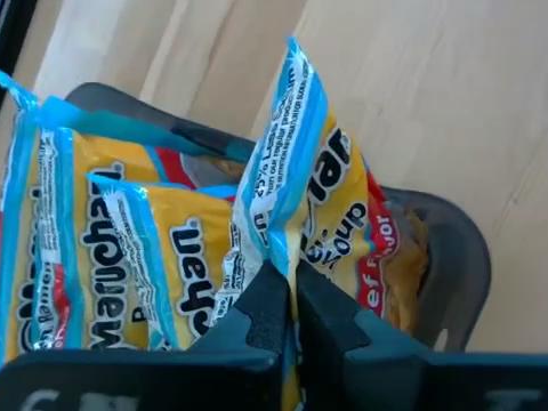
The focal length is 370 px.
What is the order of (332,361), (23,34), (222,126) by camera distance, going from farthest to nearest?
(23,34) → (222,126) → (332,361)

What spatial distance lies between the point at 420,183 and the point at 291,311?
0.13 m

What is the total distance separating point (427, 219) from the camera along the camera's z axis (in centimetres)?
19.2

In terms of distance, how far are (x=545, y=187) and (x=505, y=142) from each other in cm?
2.7

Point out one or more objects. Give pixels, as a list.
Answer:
- yellow packet [308, 217]

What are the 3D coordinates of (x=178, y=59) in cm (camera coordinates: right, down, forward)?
(-6.3, -9.6, 24.0)

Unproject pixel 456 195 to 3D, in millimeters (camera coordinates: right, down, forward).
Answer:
(90, -5, 189)

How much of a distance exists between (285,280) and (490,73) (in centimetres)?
16.3

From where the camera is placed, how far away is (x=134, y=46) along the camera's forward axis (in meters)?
0.25

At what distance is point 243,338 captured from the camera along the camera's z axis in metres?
0.06

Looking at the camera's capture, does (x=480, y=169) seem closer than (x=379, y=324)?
No

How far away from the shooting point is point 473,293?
0.18 meters

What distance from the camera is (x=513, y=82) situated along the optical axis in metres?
0.18

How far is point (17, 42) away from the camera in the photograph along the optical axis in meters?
0.29

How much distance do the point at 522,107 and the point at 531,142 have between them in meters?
0.02

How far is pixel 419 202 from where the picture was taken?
7.62 inches

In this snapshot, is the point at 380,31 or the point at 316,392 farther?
the point at 380,31

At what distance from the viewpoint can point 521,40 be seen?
183mm
